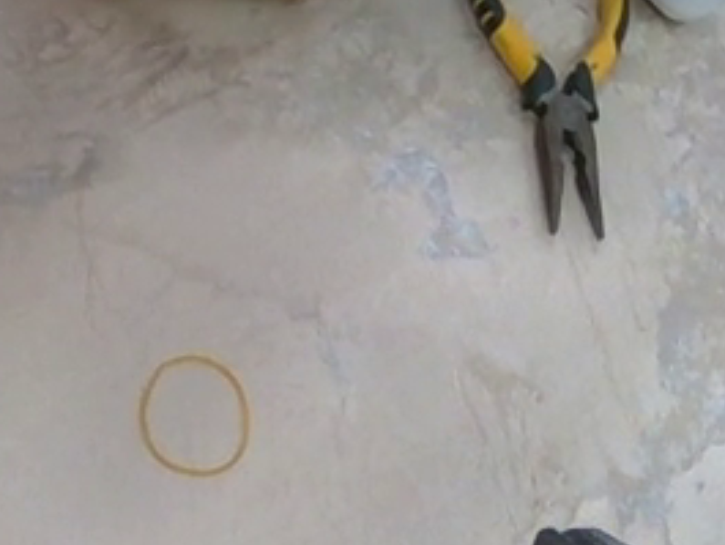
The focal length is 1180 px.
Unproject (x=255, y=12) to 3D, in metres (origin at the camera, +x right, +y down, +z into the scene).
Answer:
(-0.048, -0.112, 0.521)

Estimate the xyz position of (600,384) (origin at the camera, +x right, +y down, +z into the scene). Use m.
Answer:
(0.095, 0.046, 0.488)

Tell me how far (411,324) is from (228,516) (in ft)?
0.365

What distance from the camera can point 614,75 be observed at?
570 millimetres

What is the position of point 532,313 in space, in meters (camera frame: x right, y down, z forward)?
(0.068, 0.018, 0.494)

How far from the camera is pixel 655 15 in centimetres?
59.8

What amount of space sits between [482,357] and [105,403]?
0.500 ft

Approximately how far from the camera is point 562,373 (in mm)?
485

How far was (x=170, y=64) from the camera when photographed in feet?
1.623

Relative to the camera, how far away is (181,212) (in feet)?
1.521

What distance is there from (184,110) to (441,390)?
6.08 inches

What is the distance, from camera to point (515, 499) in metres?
0.452

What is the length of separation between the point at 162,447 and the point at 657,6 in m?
0.339

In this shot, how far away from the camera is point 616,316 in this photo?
1.661ft

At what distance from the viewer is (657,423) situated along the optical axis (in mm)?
488

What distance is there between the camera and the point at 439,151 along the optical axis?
1.697ft

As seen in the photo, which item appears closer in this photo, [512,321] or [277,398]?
[277,398]

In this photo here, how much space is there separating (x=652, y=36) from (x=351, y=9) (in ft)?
0.502

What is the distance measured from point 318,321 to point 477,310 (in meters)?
0.068
